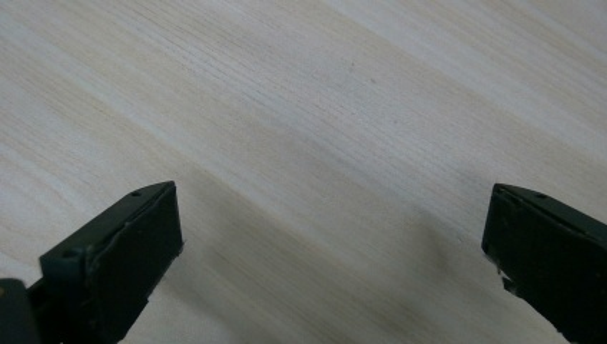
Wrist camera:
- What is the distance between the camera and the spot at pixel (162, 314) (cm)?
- 11.6 cm.
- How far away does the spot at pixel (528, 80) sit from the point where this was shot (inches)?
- 5.1 in.
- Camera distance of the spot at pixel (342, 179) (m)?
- 0.122 m.
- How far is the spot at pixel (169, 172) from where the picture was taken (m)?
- 0.122 m.
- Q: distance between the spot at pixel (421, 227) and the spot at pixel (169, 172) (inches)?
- 4.0 in.
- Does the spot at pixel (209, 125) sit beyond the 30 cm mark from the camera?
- No.
